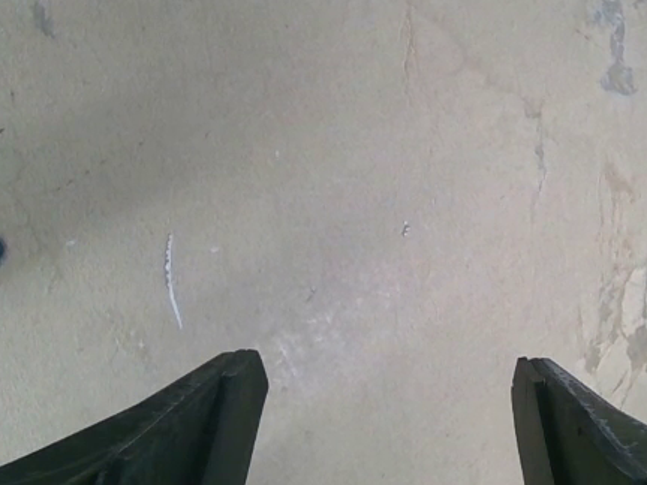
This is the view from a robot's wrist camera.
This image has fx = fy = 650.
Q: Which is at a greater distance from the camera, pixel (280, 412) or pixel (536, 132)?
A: pixel (536, 132)
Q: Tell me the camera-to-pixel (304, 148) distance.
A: 0.274m
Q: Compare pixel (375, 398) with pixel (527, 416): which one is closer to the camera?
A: pixel (527, 416)
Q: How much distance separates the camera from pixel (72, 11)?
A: 0.232m
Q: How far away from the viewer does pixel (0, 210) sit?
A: 0.225m
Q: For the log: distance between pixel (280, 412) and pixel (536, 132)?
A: 0.196m
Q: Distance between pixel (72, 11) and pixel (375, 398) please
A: 0.195m
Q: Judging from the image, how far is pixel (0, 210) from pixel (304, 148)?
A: 0.111m
